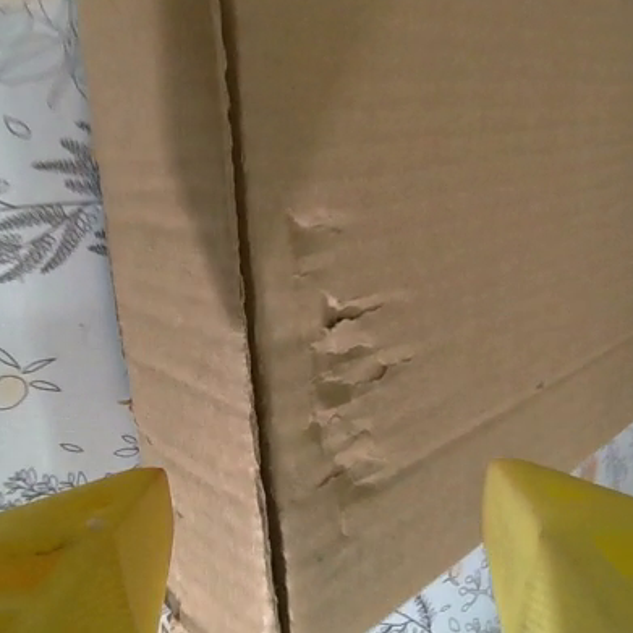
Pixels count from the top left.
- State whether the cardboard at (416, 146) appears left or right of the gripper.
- Right.
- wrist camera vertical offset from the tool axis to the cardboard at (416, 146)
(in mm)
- Up by 36 mm.
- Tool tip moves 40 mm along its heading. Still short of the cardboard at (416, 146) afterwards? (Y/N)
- Y.
